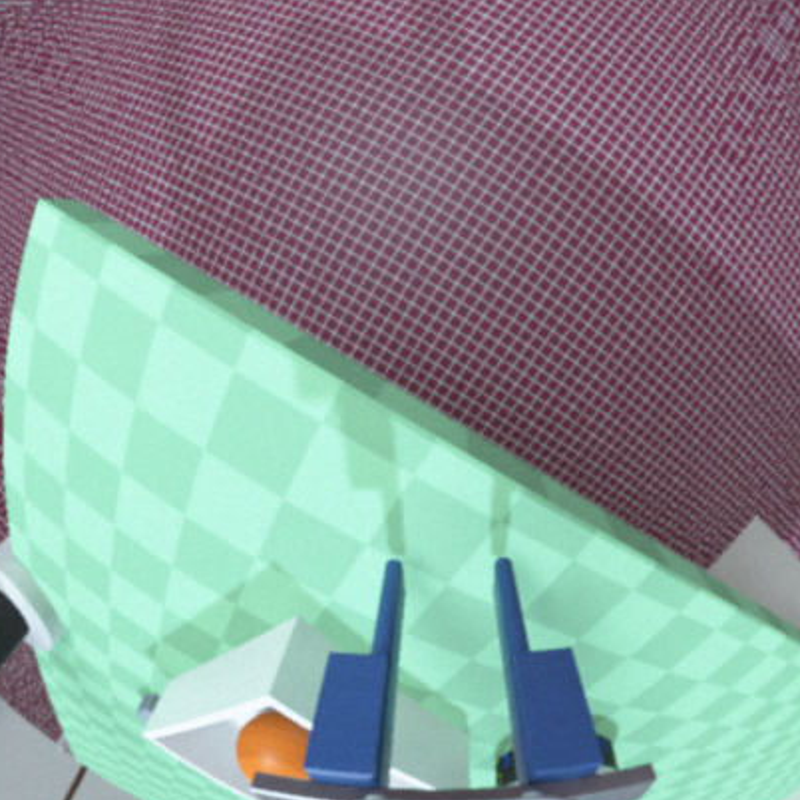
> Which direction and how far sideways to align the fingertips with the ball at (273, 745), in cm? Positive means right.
-9.7
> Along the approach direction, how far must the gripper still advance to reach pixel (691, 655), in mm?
11
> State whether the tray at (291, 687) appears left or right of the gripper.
left
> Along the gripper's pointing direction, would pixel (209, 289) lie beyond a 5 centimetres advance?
no
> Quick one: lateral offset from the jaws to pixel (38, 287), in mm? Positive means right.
-189
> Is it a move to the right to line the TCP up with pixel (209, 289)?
no
